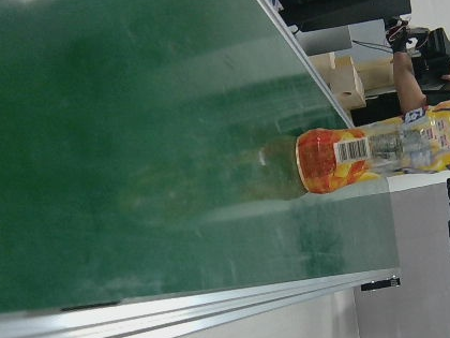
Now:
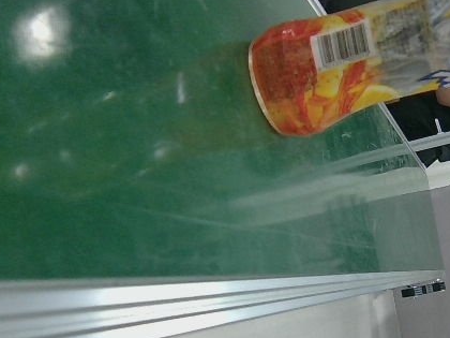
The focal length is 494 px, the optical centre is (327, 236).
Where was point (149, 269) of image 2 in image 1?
[220, 285]
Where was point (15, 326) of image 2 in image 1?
[174, 318]
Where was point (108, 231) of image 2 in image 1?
[204, 264]
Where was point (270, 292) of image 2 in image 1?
[276, 295]
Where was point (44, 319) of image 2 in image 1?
[183, 314]
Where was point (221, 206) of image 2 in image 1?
[250, 240]
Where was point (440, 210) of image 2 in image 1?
[399, 211]
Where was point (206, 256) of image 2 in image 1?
[244, 274]
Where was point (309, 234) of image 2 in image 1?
[298, 250]
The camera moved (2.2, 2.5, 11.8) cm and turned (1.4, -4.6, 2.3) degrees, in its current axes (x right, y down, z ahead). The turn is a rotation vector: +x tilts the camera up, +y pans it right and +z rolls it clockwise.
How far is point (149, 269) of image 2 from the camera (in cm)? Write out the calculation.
Same point in image 1: (220, 285)
Lens distortion: small
With the camera's turn undone = (220, 285) rotated by (-1.4, 4.6, -2.3) degrees = (263, 300)
Disparity in x = 263 - 149 = 114 px
Pixels from centre = 263 - 327 = -64 px
Depth = (focal length · move right - pixels from centre · move ahead) / disparity = (494 · 2.2 - (-64) · 11.8) / 114 = (1086.8 - (-755.2)) / 114 = 1842 / 114 = 16.2 cm
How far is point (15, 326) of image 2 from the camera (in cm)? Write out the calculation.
Same point in image 1: (174, 318)
Lens distortion: small
With the camera's turn undone = (174, 318) rotated by (-1.4, 4.6, -2.3) degrees = (219, 334)
Disparity in x = 219 - 15 = 204 px
Pixels from centre = 219 - 327 = -108 px
Depth = (focal length · move right - pixels from centre · move ahead) / disparity = (494 · 2.2 - (-108) · 11.8) / 204 = (1086.8 - (-1274.4)) / 204 = 2361.2 / 204 = 11.6 cm
